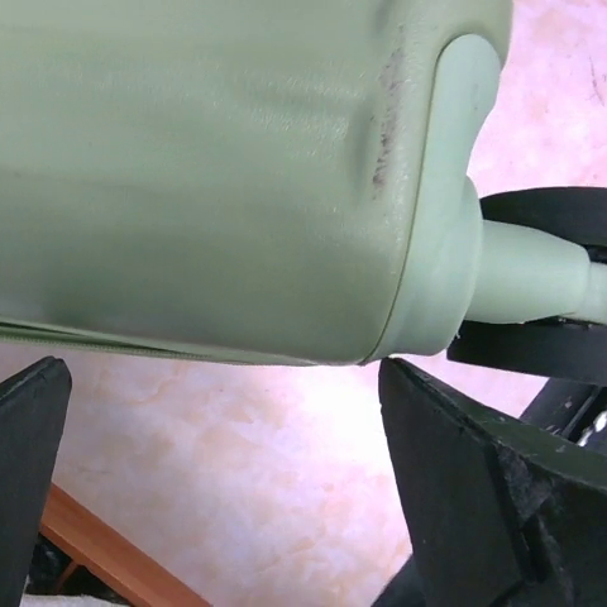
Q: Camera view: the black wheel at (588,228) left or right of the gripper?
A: Confirmed: right.
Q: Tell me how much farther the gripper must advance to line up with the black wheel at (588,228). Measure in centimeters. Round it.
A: About 2 cm.
